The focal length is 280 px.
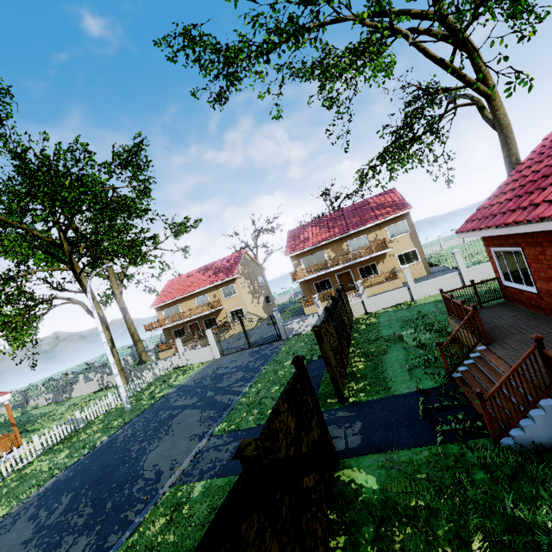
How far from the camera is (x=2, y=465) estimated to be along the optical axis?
12.9 m

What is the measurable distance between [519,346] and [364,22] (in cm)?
1739

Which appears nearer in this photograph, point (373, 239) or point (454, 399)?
point (454, 399)

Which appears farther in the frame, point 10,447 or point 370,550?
point 10,447

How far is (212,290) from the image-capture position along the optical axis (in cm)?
3462

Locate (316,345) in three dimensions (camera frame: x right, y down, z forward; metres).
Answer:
(2.43, 4.12, 16.36)

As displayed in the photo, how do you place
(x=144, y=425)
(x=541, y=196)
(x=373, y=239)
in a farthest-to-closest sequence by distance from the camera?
(x=373, y=239) > (x=144, y=425) > (x=541, y=196)

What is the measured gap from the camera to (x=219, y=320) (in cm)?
3475

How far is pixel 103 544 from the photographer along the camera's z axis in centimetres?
669

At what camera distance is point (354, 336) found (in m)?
15.3

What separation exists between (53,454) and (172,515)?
11.6 metres

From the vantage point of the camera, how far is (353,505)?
5.13 meters

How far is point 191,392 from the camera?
16.3 m

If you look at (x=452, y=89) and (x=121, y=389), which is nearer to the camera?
(x=121, y=389)

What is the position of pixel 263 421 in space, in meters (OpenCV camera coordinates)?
(-0.43, 5.00, 9.50)

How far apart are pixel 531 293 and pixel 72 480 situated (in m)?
17.3

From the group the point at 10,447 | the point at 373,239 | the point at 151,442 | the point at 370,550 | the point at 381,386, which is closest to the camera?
the point at 370,550

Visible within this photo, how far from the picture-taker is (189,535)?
593cm

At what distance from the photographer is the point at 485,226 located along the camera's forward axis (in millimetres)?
8320

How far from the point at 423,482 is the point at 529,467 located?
1679 millimetres

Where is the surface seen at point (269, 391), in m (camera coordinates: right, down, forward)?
(-0.29, 5.09, 12.20)

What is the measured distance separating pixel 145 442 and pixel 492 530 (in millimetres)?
12014

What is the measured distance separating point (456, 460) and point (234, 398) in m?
9.77
